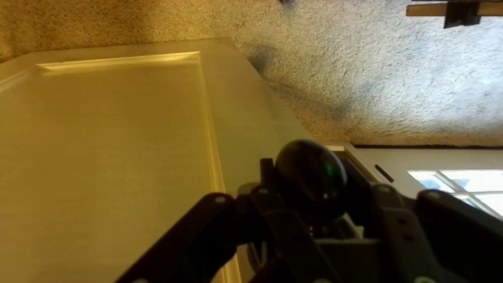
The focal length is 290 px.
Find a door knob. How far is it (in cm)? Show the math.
Pixel: (308, 169)
Edges: (275, 167), (346, 187)
Apparent size = √((346 − 275)² + (187 − 167)²) = 74 px
Physical size ≈ 3.6 cm
Depth = focal length × physical size ÷ apparent size = 290 × 3.6 ÷ 74 = 14.1 cm
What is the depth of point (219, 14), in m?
0.941
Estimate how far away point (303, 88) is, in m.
1.108
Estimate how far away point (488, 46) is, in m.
1.153
